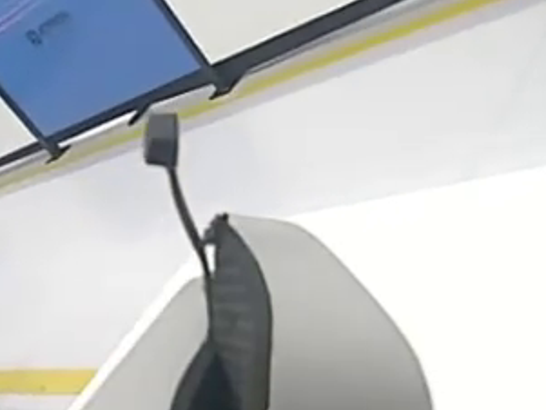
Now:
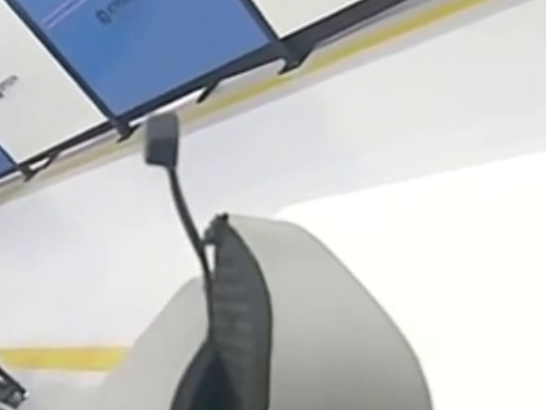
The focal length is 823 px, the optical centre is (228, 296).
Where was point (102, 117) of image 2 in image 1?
[31, 137]
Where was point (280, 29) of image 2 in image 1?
[210, 56]
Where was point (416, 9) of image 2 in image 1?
[341, 40]
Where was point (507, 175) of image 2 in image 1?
[432, 205]
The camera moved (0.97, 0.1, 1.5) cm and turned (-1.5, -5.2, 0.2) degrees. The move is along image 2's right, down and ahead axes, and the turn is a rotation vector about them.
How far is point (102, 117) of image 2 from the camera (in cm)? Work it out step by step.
Match in image 1: (31, 137)
Lens distortion: small
Without the rotation = (31, 137) rotated by (1.5, 5.2, -0.2) degrees = (107, 118)
Disparity in x = 107 - 102 = 5 px, too small to triangulate
Depth by eye ≈ 413.8 cm
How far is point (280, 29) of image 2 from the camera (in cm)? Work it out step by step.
Match in image 1: (210, 56)
Lens distortion: small
Without the rotation = (210, 56) rotated by (1.5, 5.2, -0.2) degrees = (284, 32)
Disparity in x = 284 - 280 = 4 px, too small to triangulate
Depth by eye ≈ 319.5 cm
